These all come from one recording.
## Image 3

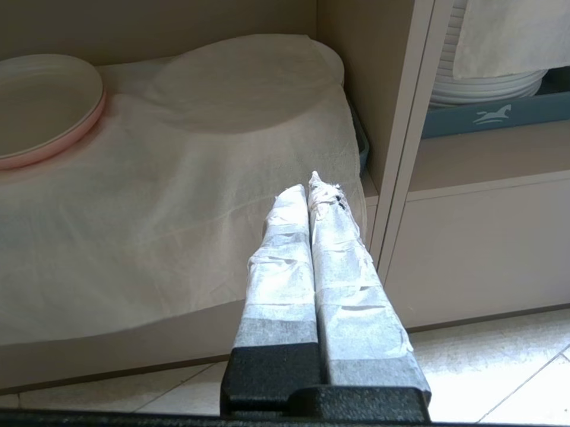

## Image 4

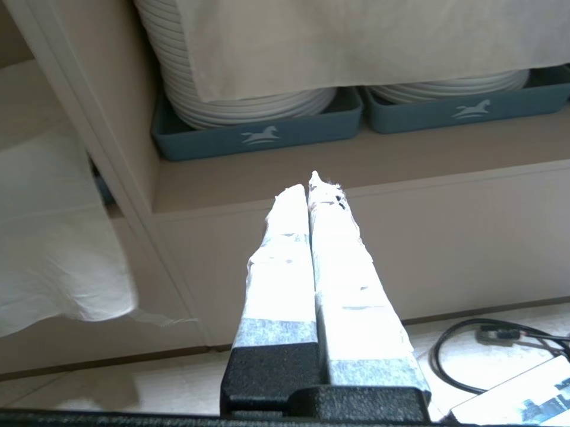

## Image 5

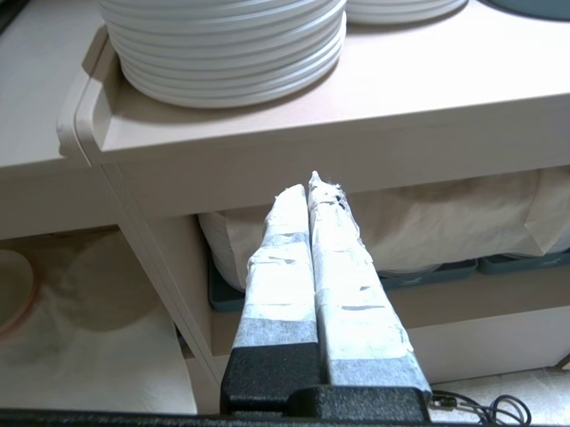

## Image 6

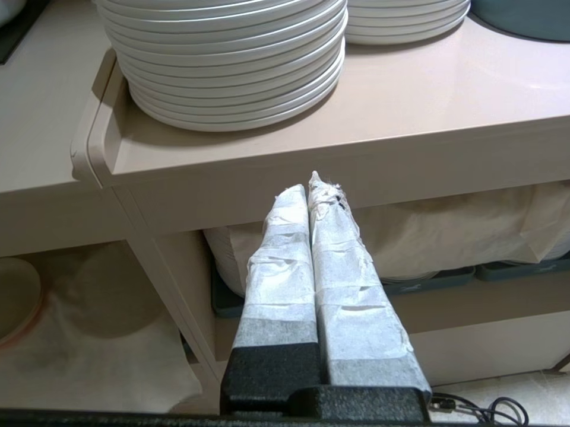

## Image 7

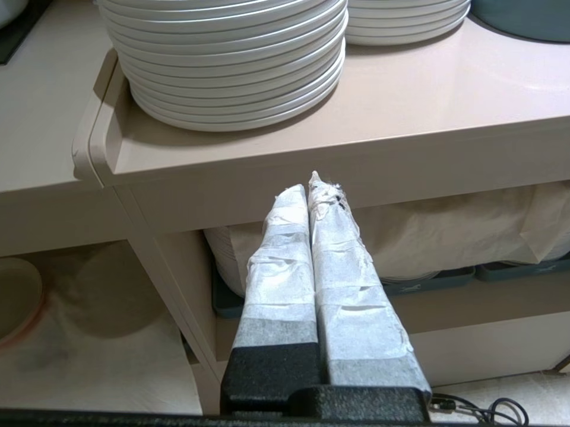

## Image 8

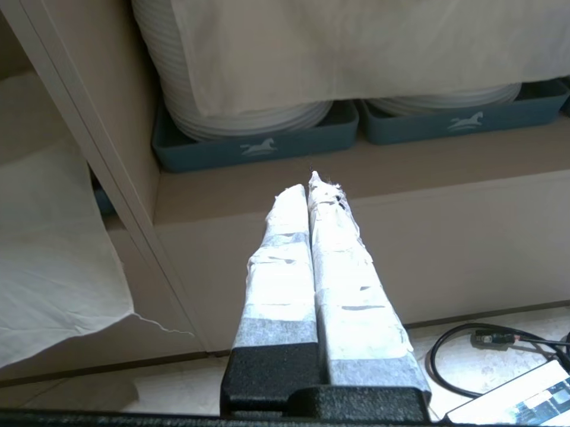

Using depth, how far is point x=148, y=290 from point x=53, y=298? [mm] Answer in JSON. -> {"value_mm": 112}
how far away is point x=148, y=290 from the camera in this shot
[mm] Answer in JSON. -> {"value_mm": 500}
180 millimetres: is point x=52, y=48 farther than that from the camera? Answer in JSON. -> {"value": true}
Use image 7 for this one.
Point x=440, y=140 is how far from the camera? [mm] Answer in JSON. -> {"value_mm": 357}
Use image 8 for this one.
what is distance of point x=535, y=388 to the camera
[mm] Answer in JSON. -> {"value_mm": 604}
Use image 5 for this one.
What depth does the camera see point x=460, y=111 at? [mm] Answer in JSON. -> {"value_mm": 337}
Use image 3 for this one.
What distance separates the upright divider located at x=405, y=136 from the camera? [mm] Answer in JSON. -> {"value_mm": 359}
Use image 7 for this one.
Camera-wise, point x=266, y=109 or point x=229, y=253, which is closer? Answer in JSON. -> {"value": "point x=266, y=109"}
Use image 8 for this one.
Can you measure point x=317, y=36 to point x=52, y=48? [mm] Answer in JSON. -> {"value_mm": 234}
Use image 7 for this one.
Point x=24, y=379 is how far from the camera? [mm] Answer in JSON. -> {"value_mm": 660}
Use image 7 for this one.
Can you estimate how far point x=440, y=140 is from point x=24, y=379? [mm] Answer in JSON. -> {"value_mm": 773}
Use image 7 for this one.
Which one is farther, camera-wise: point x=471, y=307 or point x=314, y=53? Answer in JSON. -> {"value": "point x=471, y=307"}
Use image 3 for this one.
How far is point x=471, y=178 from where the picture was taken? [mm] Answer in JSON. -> {"value_mm": 422}
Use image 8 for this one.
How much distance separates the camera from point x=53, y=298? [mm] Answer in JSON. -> {"value_mm": 427}
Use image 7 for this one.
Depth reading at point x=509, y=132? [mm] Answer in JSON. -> {"value_mm": 363}
